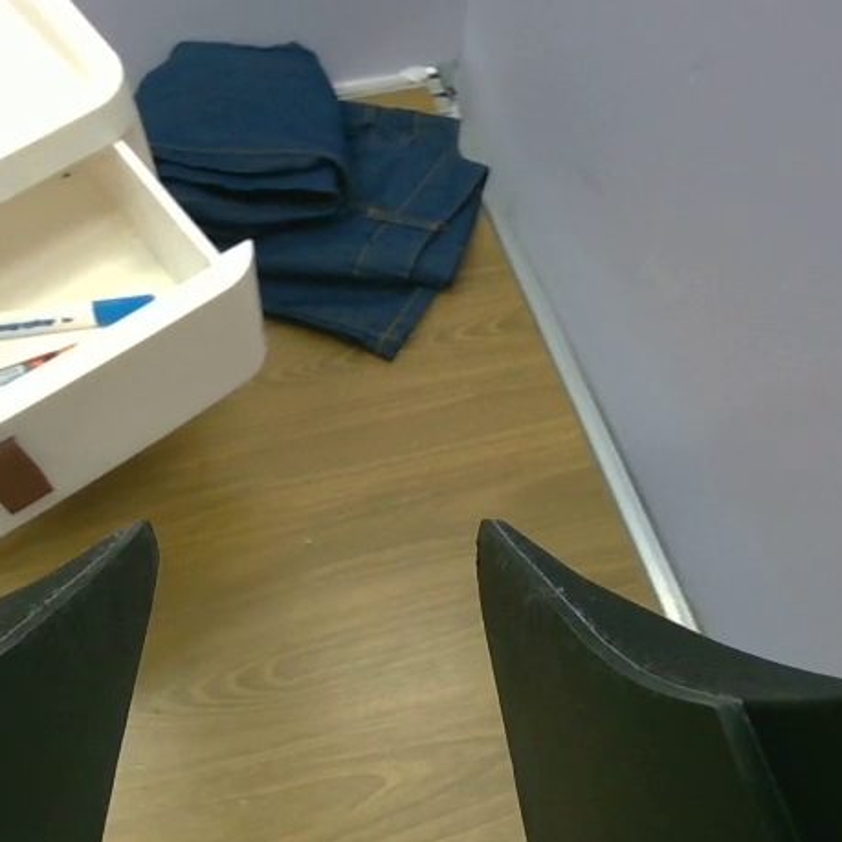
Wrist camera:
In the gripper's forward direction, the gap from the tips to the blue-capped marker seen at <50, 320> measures 20.2 centimetres.
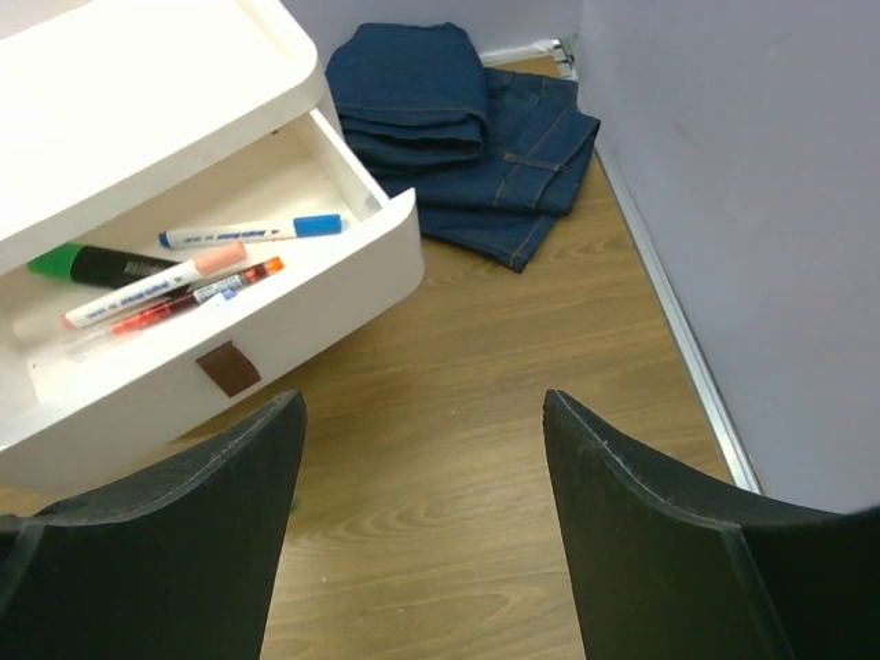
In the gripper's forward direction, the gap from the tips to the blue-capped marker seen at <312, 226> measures 20.6 centimetres.
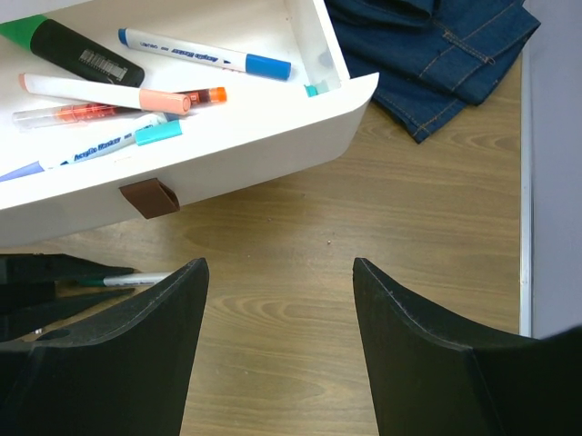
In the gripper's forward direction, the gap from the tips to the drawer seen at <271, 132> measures 6.6 centimetres.
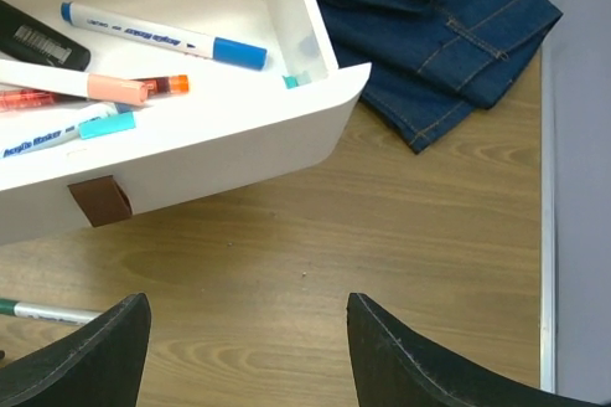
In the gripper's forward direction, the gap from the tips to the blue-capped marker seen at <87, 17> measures 20.0 centimetres.
